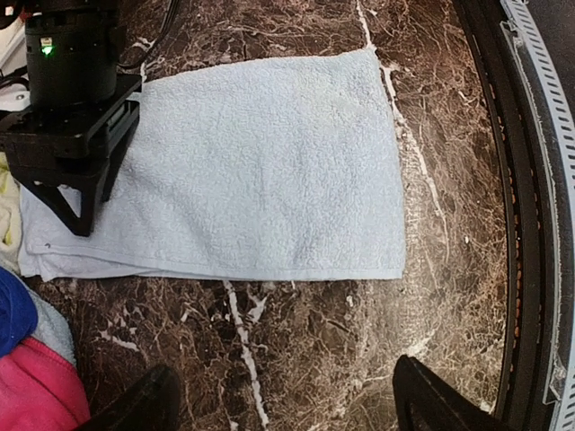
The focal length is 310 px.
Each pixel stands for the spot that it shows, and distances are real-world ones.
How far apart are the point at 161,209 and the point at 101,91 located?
97mm

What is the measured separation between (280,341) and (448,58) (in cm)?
29.3

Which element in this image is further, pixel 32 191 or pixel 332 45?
pixel 332 45

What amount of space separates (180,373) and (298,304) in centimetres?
10.7

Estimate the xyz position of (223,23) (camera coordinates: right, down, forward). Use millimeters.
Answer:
(-57, -193, 264)

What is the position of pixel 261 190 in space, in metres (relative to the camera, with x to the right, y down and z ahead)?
(-0.012, -0.018, 0.211)

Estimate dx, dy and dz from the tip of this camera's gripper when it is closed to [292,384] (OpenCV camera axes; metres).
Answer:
(0.007, 0.068, 0.108)

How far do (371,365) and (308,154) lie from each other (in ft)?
0.518

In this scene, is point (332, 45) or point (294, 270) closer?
point (294, 270)

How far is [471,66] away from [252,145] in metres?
0.229

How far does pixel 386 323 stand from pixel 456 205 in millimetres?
107

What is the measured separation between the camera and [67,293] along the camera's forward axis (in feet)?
0.737

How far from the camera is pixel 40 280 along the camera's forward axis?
0.750 ft

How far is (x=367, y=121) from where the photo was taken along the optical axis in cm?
21.4

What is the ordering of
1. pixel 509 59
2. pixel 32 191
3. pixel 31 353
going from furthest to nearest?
pixel 509 59 → pixel 31 353 → pixel 32 191

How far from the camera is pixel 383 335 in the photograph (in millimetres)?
202

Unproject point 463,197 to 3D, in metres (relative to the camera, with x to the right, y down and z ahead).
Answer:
(0.146, -0.015, 0.216)

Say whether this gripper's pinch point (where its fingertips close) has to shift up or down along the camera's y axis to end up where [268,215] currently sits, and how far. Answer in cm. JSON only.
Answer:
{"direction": "up", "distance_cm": 5.5}

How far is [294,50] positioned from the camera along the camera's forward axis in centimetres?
25.2

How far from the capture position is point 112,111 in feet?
0.500

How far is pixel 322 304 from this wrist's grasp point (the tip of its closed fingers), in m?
0.121

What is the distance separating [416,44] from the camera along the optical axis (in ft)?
0.805

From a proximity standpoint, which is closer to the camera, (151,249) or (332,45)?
(151,249)

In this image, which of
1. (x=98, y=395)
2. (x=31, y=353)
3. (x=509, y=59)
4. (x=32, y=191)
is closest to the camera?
(x=32, y=191)

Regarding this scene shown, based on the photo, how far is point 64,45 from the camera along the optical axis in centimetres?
11.1

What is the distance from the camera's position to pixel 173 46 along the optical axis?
264 millimetres

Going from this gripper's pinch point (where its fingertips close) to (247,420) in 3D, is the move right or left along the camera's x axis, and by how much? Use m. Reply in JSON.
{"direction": "left", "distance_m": 0.027}
